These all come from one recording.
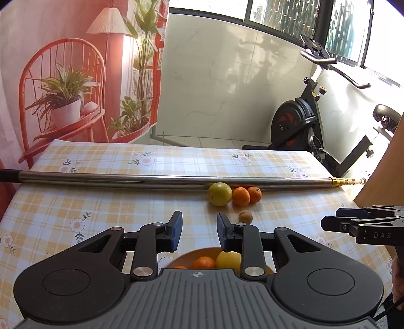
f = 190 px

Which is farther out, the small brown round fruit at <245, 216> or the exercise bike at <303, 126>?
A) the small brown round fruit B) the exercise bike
B)
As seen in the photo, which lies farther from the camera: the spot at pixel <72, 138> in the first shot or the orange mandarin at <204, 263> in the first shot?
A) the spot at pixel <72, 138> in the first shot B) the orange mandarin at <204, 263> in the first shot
A)
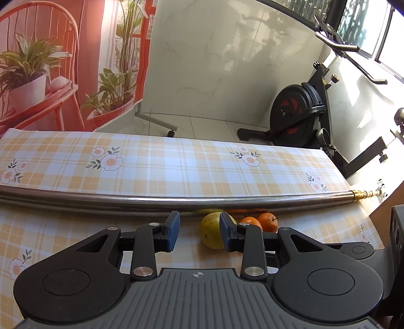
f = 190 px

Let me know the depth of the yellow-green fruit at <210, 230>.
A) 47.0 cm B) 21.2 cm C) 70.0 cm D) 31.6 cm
B)
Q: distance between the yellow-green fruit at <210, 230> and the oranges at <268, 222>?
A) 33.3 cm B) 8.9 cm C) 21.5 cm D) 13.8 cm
B)
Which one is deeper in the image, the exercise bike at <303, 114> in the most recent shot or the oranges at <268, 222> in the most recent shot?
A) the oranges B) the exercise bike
B)
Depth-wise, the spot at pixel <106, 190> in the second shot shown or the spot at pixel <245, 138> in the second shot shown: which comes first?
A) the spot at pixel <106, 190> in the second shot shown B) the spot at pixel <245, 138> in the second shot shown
A)
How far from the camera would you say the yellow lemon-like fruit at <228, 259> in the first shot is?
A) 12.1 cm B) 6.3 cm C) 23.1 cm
C)
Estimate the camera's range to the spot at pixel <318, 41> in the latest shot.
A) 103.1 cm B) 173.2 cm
A)
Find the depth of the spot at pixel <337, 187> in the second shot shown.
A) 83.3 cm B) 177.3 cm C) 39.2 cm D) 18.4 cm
C)
